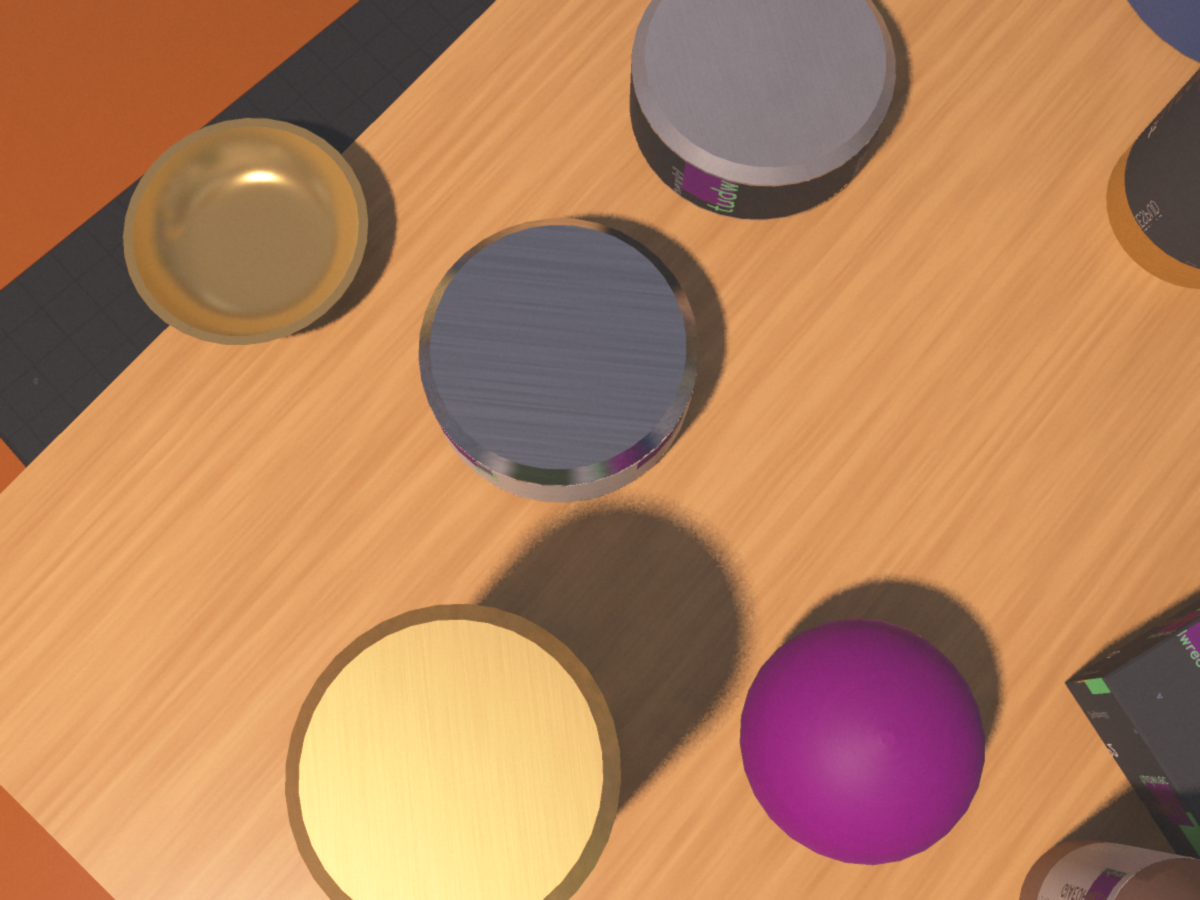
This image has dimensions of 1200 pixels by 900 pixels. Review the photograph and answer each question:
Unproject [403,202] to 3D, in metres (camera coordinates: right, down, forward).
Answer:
(-0.067, -0.084, 0.416)

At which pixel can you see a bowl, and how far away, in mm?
(245, 231), 409 mm

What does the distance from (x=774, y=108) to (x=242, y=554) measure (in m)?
0.22

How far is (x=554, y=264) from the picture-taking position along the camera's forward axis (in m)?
0.37

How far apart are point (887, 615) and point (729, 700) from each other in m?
0.06

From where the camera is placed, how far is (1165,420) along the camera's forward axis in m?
0.40

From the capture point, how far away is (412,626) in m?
0.27

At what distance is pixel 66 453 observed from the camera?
39.5cm

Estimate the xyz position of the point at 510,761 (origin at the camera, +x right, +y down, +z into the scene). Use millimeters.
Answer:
(-19, 68, 266)

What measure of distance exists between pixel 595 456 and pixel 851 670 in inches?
3.77

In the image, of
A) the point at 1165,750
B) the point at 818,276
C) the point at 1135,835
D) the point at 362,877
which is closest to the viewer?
the point at 362,877

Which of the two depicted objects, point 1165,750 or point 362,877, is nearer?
point 362,877

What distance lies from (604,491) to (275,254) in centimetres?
13.6

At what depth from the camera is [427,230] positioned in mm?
413

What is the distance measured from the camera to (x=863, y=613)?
0.38 m

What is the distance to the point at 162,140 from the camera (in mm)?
1196

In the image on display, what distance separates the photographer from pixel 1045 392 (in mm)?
401

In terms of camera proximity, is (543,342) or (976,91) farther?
(976,91)
